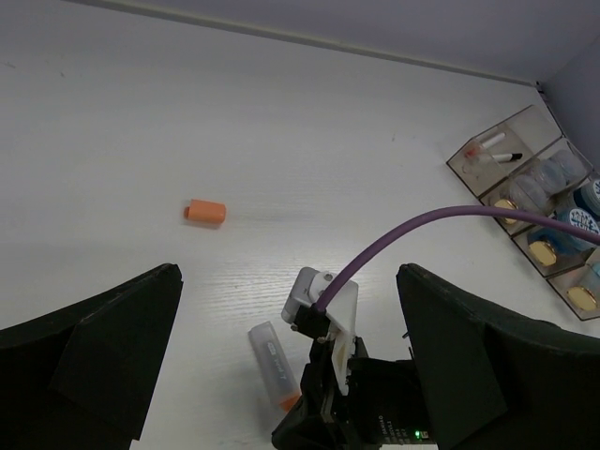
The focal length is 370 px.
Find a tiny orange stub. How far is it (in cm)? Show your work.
Pixel: (201, 210)
Opposite edges: (185, 208), (225, 214)
Apparent span = √((225 - 185)² + (214 - 208)²) = 40 px
True span ≈ 4.3 cm
Depth = focal length · true span / apparent span = 370 · 4.3 / 40 = 39.8 cm
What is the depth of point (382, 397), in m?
0.242
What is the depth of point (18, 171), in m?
0.369
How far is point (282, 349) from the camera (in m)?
0.381
